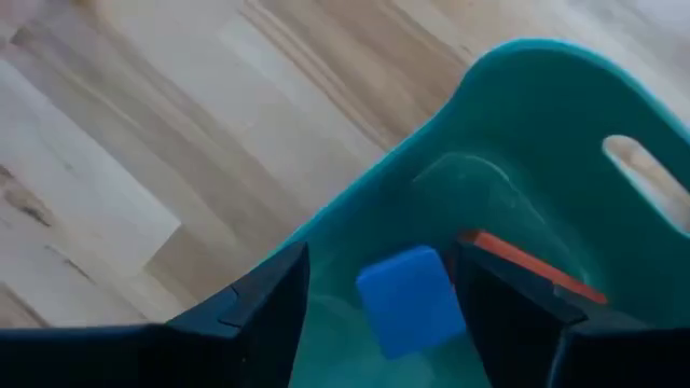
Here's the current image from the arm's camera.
How far is the blue block in front of your fingers, counting only the gripper's forward direction?
6 mm
need to line up on the blue block, how much each way
right 7 mm / down 16 mm
